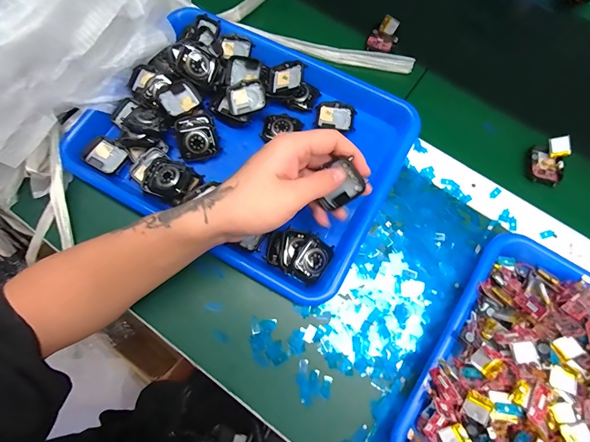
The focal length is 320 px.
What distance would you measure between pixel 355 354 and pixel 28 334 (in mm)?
293

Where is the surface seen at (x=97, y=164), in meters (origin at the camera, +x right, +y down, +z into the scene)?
(-0.220, -0.063, 0.362)

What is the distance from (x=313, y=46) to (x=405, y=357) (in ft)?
1.261

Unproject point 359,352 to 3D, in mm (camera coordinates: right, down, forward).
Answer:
(63, 129, 318)

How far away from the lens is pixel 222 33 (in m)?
0.389

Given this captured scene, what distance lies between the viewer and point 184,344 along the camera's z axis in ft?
1.048

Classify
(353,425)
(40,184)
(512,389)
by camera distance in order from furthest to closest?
(40,184), (353,425), (512,389)

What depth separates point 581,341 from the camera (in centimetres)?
28.4

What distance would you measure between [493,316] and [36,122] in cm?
49.0

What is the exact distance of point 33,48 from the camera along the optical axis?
0.296m

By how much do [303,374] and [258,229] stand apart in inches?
6.35

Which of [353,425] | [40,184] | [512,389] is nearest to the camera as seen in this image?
[512,389]

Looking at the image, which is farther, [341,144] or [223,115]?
[223,115]

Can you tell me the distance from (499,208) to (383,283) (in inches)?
6.16

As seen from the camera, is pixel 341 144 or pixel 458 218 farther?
pixel 458 218

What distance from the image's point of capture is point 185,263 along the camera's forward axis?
0.931 feet

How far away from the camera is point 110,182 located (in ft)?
1.175

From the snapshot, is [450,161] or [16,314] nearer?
[16,314]

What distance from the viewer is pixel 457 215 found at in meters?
0.357

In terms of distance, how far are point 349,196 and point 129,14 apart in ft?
1.015

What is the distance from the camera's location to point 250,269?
1.073 feet

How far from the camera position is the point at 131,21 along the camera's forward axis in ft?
1.175

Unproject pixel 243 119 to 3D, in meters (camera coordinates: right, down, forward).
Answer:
(-0.059, -0.116, 0.369)
